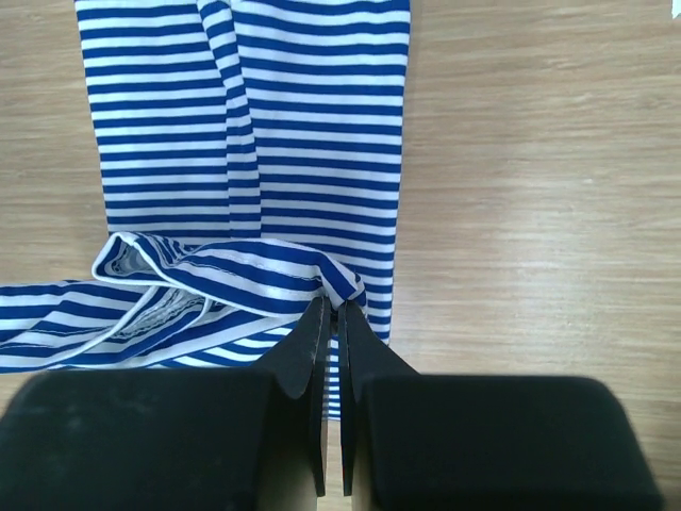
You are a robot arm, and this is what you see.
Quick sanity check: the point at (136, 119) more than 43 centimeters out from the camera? no
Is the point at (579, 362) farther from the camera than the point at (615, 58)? yes
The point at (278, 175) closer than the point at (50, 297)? no
